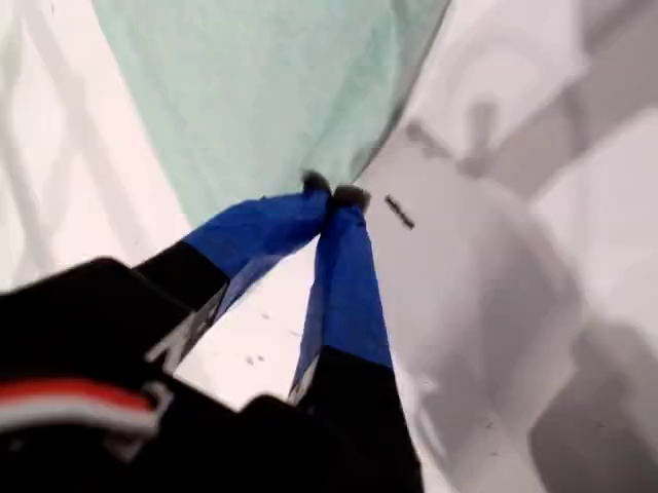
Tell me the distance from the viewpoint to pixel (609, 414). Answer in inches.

5.8 inches

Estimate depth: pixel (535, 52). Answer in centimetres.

14.1 centimetres

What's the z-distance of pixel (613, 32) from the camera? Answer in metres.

0.128 metres

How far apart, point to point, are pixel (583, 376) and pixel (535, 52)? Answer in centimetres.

9.5 centimetres

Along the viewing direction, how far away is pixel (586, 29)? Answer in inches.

5.2 inches

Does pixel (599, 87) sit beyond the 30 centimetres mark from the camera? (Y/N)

N

